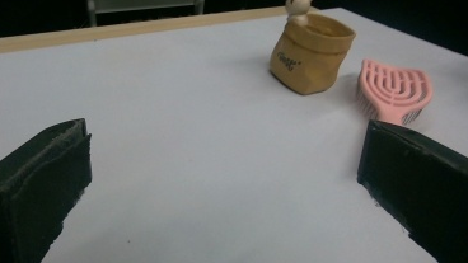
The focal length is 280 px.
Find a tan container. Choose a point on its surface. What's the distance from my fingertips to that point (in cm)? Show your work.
Where the fingertips would meet: pixel (223, 128), depth ≈ 11.4 cm
Tan container: pixel (313, 46), depth ≈ 30.0 cm
Forward = object depth - fingertip depth = 30.0 - 11.4 = 18.6 cm
Right of the fingertips ≈ 11.5 cm
Down from the fingertips ≈ -7.8 cm
Straight-line distance = √(forward² + right² + down²) = √(18.6² + 11.5² + (-7.8)²) = 23.2 cm
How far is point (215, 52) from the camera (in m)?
0.404
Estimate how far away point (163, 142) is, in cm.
25.1
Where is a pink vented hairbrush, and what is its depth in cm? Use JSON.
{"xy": [394, 92], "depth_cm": 30.9}
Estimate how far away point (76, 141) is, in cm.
7.8
